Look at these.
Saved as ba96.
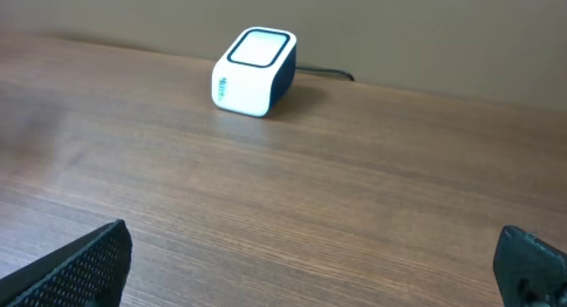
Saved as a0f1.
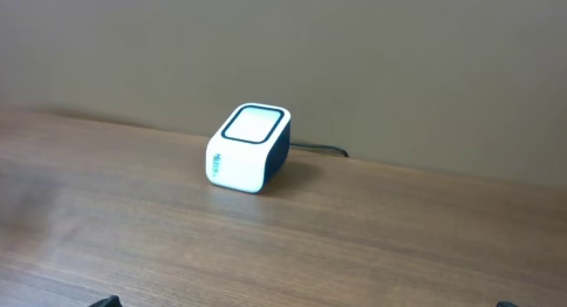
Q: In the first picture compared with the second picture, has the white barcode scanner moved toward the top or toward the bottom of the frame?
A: toward the top
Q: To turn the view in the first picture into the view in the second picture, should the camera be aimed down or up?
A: up
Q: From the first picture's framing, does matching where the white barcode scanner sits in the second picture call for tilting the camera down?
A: no
